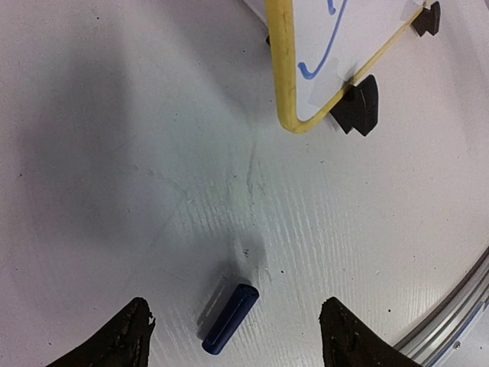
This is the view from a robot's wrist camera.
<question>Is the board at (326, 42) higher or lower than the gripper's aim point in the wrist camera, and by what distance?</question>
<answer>up 9.6cm</answer>
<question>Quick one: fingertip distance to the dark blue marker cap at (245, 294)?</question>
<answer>approximately 2.8cm</answer>
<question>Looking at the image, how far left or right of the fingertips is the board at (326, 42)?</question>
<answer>right 3.0cm</answer>
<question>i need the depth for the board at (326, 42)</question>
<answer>approximately 7.8cm</answer>
